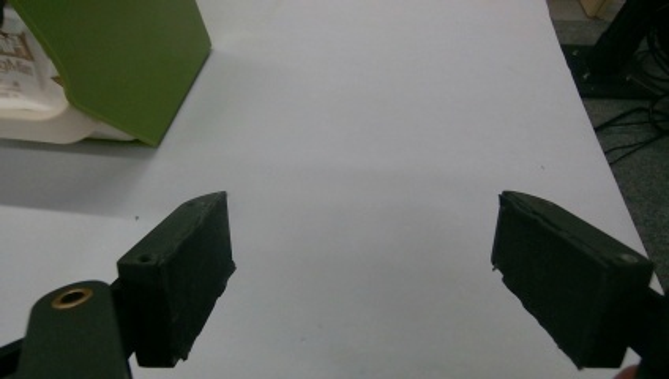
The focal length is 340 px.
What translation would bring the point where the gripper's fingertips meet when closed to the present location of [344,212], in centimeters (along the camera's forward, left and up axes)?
(8.9, 0.2, -0.7)

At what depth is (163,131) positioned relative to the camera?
0.241 metres

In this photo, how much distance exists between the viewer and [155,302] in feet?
0.209

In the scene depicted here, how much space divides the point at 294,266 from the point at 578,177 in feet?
0.582

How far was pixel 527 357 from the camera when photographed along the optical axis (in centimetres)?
15.4

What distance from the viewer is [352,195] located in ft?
0.684

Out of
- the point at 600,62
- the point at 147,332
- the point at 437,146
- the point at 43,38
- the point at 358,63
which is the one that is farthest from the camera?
the point at 600,62

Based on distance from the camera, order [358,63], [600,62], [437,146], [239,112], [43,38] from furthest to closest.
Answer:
1. [600,62]
2. [358,63]
3. [239,112]
4. [437,146]
5. [43,38]

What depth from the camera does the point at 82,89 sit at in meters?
0.172

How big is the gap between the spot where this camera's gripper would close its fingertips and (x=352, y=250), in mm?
80

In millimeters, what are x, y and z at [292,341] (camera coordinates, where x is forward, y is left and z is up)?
(162, 20, -72)

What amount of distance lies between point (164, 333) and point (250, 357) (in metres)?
0.107

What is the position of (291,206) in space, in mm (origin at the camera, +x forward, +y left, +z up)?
(206, 26, -10)

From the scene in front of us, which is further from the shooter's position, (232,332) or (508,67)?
(508,67)

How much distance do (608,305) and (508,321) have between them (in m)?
0.114

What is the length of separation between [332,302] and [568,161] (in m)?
0.170

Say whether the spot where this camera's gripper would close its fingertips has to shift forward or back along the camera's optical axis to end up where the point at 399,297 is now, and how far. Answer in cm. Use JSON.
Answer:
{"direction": "forward", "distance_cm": 6.0}

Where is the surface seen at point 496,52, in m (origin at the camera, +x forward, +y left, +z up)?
(0.279, -0.133, 0.111)

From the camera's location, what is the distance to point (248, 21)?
32.7 centimetres

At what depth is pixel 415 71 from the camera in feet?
0.886

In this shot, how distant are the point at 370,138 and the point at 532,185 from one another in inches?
4.10

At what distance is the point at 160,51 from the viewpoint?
23.1 centimetres

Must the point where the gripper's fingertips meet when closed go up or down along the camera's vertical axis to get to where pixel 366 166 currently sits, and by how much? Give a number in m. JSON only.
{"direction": "up", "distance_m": 0.021}

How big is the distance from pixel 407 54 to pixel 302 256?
0.635 feet

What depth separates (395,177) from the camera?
214 millimetres

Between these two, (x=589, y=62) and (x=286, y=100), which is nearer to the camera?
(x=286, y=100)

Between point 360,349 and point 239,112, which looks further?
point 239,112
